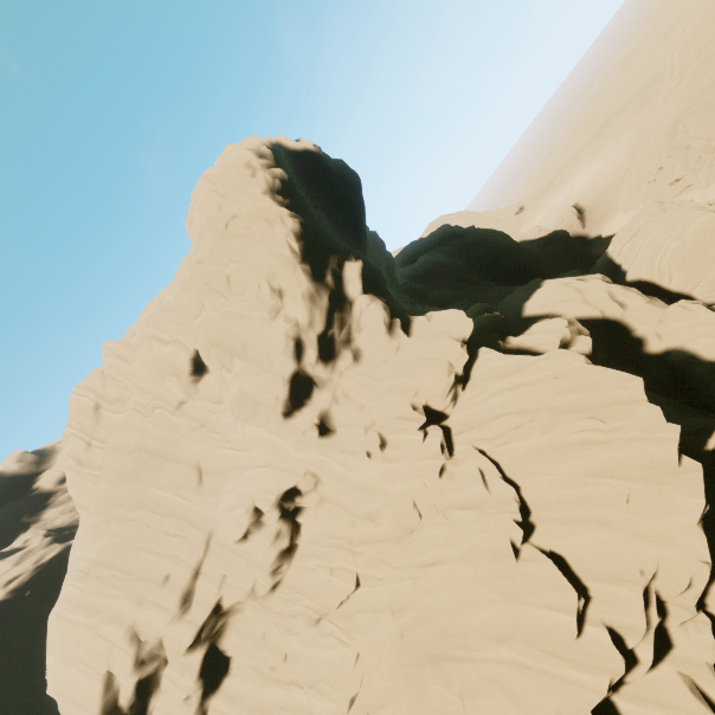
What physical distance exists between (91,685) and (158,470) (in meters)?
12.3

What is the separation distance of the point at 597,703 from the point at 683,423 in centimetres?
1063

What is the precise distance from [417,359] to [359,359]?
3.52 meters

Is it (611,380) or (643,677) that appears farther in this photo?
(611,380)

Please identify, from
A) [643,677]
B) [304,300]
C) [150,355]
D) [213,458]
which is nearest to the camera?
[643,677]

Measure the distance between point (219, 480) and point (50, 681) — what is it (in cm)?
1573

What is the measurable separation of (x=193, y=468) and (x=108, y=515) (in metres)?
8.13

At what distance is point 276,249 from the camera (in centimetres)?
2072

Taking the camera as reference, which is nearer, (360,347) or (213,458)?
(360,347)

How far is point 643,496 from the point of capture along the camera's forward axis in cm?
1338

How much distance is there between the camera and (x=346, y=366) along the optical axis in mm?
22446

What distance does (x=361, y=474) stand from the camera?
20.6m

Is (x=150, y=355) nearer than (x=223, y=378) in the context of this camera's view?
No

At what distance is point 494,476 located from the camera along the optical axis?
17.0m

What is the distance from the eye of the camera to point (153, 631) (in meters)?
22.9

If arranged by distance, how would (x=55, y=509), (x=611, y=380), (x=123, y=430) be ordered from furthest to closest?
1. (x=55, y=509)
2. (x=123, y=430)
3. (x=611, y=380)

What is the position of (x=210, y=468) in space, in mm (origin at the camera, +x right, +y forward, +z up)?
(-10162, 26371, -7580)

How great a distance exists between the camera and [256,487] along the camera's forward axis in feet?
72.1

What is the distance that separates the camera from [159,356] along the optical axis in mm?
27918

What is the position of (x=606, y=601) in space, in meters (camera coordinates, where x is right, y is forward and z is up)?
(8.49, 13.03, -8.31)

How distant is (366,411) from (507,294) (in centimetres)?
1966

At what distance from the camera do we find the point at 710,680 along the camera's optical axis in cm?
1203

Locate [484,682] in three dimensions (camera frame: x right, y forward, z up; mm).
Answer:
(4609, 13973, -11757)
